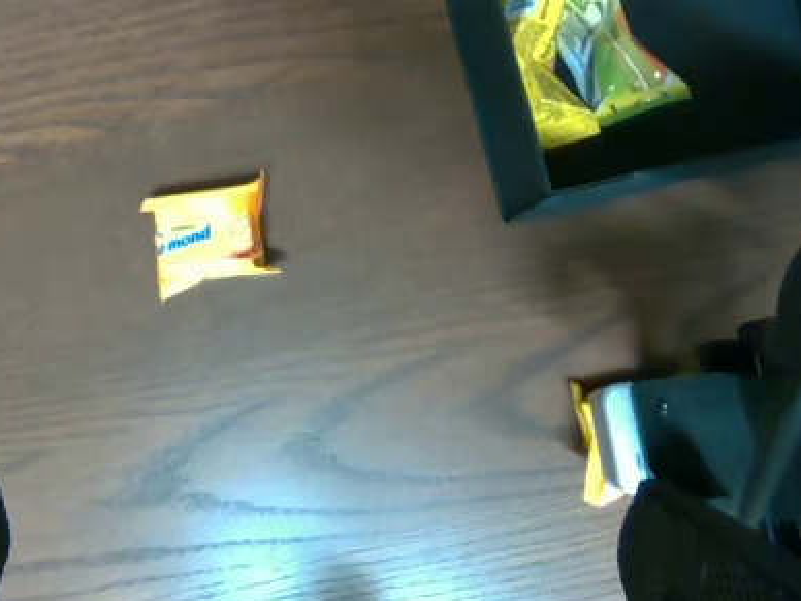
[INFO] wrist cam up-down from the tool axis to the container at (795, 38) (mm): 25 up
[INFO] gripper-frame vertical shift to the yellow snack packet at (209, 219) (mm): 69 down
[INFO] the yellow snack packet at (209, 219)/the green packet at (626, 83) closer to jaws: yellow snack packet
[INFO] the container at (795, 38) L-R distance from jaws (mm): 285 right
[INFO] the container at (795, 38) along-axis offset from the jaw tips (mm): 339
